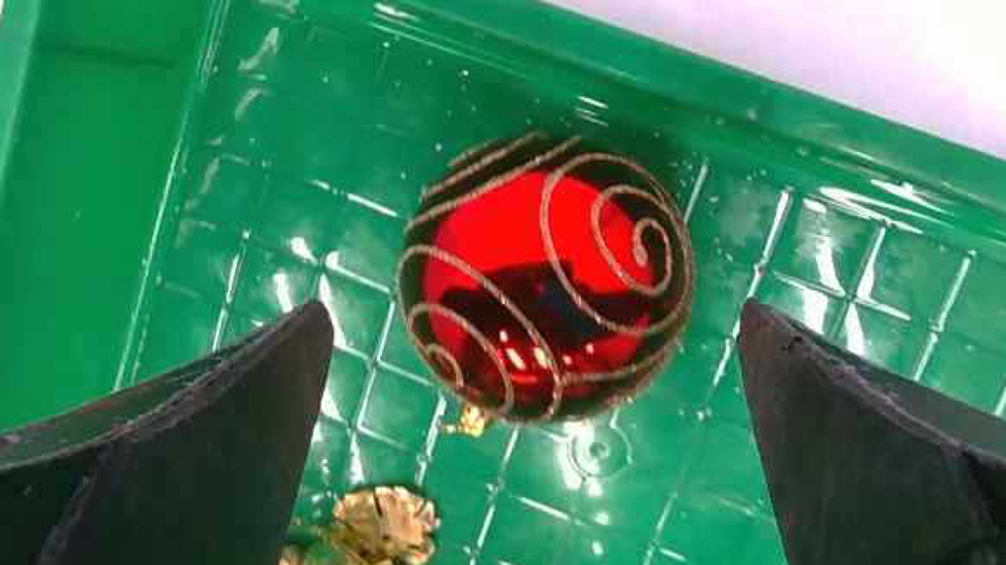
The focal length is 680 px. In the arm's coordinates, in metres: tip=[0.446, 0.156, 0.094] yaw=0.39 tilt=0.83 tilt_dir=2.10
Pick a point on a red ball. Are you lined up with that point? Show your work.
Red ball: at (547, 268)
Going straight down, the gripper lands at: (536, 318)
Gap right in the image: about 0.002 m
Gap up in the image: about 0.011 m
Image right, in the arm's axes = (cos(yaw), sin(yaw)) = (cos(0.39), sin(0.39)) = (0.925, 0.380)
Image up, in the arm's axes = (-sin(yaw), cos(yaw)) = (-0.380, 0.925)
Move = gap right * image right + gap up * image up = 0.002 * (0.925, 0.380) + 0.011 * (-0.380, 0.925) = (-0.002, 0.011) m
New position = tip + move = (0.446, 0.156) + (-0.002, 0.011) = (0.444, 0.167) m
Length of the move = sqrt((-0.002)^2 + 0.011^2) = 0.011 m
Lined up (within 0.02 m)? 0.011 < 0.02, so yes
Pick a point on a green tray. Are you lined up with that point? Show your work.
Green tray: at (239, 87)
Going straight down, the gripper lands at: (536, 318)
Gap right in the image: about -0.110 m
Gap up in the image: about 0.061 m
Image right, in the arm's axes = (cos(yaw), sin(yaw)) = (cos(0.39), sin(0.39)) = (0.925, 0.380)
Image up, in the arm's axes = (-sin(yaw), cos(yaw)) = (-0.380, 0.925)
Move = gap right * image right + gap up * image up = -0.110 * (0.925, 0.380) + 0.061 * (-0.380, 0.925) = (-0.125, 0.015) m
New position = tip + move = (0.446, 0.156) + (-0.125, 0.015) = (0.321, 0.171) m
Length of the move = sqrt((-0.125)^2 + 0.015^2) = 0.126 m
Lined up (within 0.02 m)? 0.126 >= 0.02, so no
